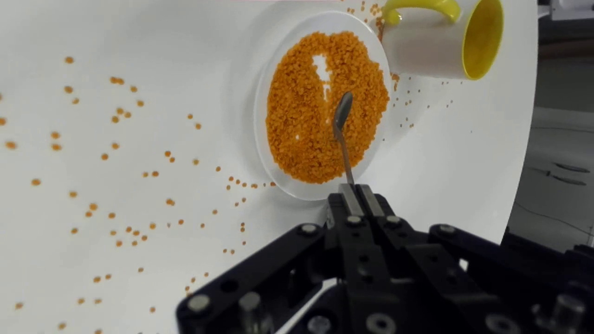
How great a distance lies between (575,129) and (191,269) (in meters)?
2.35

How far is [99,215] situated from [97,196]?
0.01 metres

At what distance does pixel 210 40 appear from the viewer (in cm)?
24.6

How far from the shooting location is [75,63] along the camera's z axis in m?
0.20

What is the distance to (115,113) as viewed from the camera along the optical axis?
21.9 cm

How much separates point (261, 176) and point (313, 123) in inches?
2.97

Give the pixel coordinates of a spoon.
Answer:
[342, 113]

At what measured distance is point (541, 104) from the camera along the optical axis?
195.1 cm

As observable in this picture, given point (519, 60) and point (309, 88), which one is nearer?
point (309, 88)

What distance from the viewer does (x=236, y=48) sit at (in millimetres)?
261

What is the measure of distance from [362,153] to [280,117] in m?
0.13

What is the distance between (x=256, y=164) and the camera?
0.30 m

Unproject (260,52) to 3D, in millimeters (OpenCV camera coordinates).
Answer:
(-28, -99, 275)

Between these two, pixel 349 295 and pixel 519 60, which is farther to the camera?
pixel 519 60

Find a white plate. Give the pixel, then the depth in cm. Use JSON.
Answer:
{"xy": [297, 185], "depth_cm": 32.5}

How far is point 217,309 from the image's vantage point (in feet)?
0.27

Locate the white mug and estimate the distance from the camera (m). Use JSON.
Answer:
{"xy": [427, 50], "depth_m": 0.324}

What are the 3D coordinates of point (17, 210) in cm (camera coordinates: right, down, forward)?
(-17.3, 2.8, 20.0)

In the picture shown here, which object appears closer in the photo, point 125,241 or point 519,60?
point 125,241

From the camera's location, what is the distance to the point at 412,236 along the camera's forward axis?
4.62 inches
